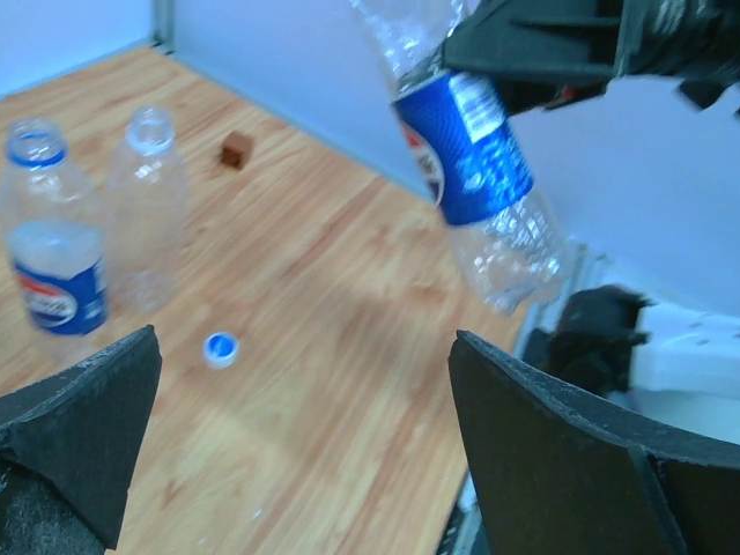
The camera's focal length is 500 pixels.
the cap at (220, 347) left/right from fingers: Left: 8.3 centimetres.
left/right shift for the bottle at (507, 231): Right: 10.7 centimetres.
jaw tips to the cap at (220, 347) forward along the gripper's axis: 16.7 centimetres.
